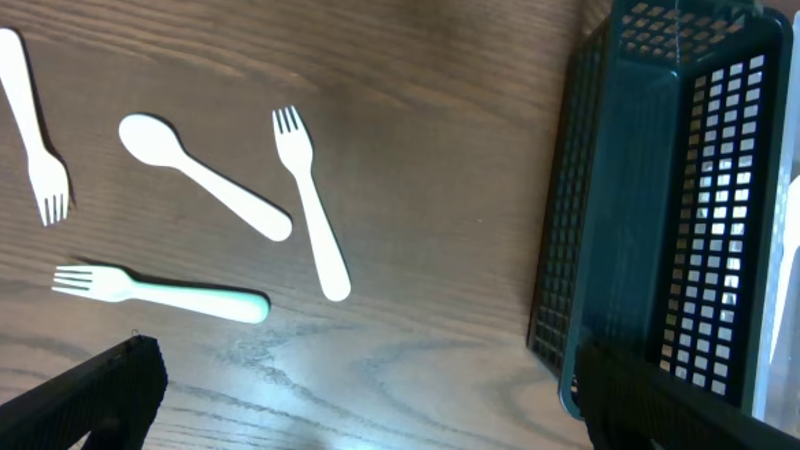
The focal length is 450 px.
Operator: Give the along-axis distance from the fingertip plane to the spoon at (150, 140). Measure in centimetres. No need to be exact.
Robot: 27
Operator: Which way to the fork at (50, 180) from the tool tip, left or right?
Robot: left
Operator: How far is the fork at (50, 180) beyond where the jaws currently end, along the gripper axis, in centimetres? No need to be exact.
Robot: 25
Operator: need to line the fingers up with the spoon, which way, left or right?
Robot: left
